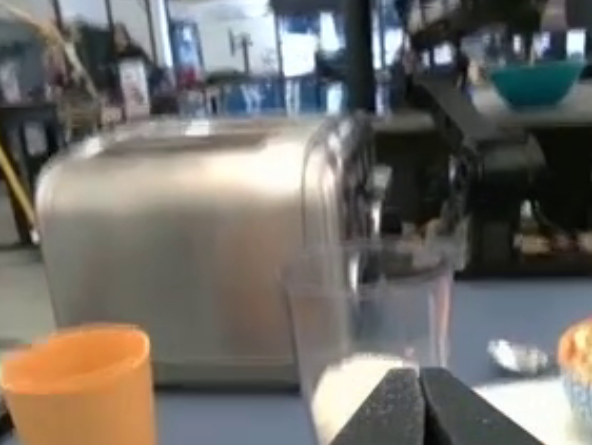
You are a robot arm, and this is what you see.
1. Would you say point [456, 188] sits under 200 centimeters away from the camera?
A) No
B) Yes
B
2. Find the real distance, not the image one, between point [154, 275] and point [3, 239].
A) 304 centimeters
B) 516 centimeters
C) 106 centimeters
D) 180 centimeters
B
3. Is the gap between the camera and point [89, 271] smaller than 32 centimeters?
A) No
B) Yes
A
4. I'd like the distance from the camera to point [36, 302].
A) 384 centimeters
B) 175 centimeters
A
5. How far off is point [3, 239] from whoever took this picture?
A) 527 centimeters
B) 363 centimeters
A
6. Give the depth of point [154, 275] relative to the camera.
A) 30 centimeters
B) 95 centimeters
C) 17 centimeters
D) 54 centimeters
D
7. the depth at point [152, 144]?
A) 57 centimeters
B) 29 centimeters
A
